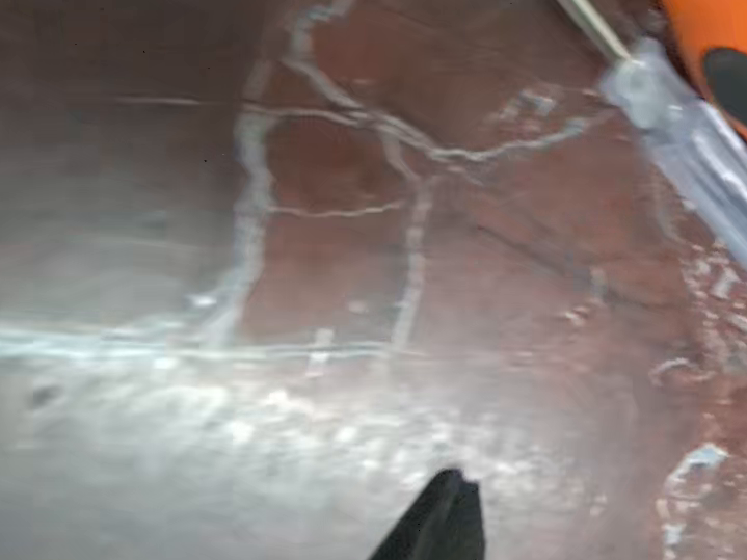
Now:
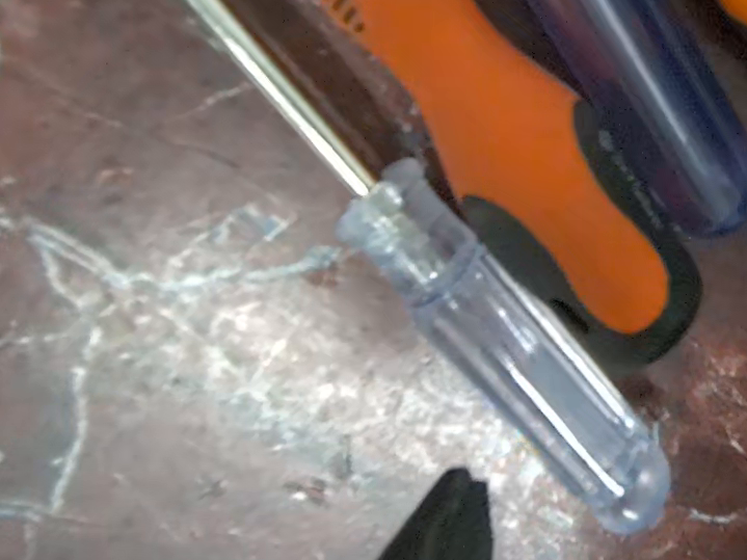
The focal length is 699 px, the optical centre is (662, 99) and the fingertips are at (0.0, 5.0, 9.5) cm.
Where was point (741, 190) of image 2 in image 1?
out of view
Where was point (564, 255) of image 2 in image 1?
out of view
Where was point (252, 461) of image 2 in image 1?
[537, 297]
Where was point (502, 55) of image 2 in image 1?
out of view
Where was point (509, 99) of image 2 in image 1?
out of view
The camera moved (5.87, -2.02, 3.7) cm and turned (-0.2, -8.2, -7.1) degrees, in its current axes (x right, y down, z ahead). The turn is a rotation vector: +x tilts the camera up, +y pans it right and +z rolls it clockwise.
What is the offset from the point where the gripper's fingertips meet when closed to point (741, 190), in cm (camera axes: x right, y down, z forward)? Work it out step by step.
Match in image 1: out of view, so can't triangulate
Estimated depth ≈ 11.6 cm
Right of the camera = (x − centre x) × depth / focal length = (741 − 662) × 11.6 / 699 = 1.3 cm
Down from the camera = (y − centre y) × depth / focal length = (190 − 99) × 11.6 / 699 = 1.5 cm
Offset = (right, down, depth) − fingertips = (1.3, 1.5, 11.6) − (0.0, 5.0, 9.5) = (1.3, -3.5, 2.1) cm
Is that point where the fingertips would close? no
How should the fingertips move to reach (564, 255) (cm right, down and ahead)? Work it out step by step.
Match in image 1: out of view, so can't triangulate
Estimated depth ≈ 10.0 cm
Right of the camera = (x − centre x) × depth / focal length = (564 − 662) × 10.0 / 699 = -1.4 cm
Down from the camera = (y − centre y) × depth / focal length = (255 − 99) × 10.0 / 699 = 2.2 cm
Offset = (right, down, depth) − fingertips = (-1.4, 2.2, 10.0) − (0.0, 5.0, 9.5) = (-1.4, -2.8, 0.5) cm
Is that point where the fingertips would close? no
